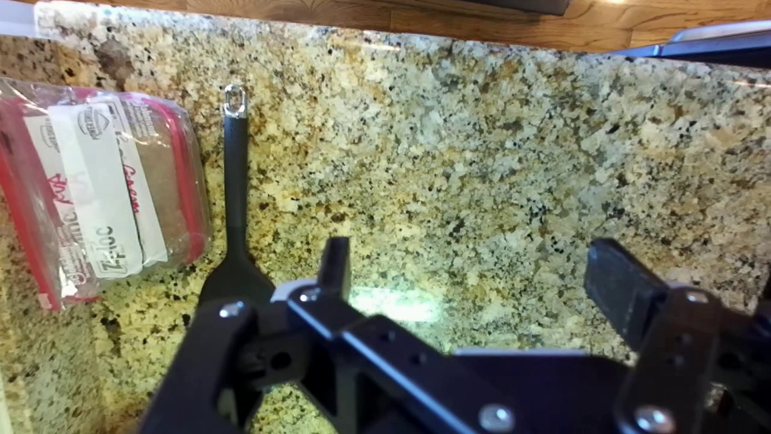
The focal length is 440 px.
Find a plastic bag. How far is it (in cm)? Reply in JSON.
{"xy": [103, 172], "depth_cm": 37.5}
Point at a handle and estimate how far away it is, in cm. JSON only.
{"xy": [237, 122], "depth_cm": 42.9}
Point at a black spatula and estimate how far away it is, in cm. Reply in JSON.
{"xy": [237, 281], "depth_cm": 48.2}
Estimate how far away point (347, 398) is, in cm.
9.9
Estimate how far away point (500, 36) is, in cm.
136.5
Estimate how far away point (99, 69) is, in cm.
42.6
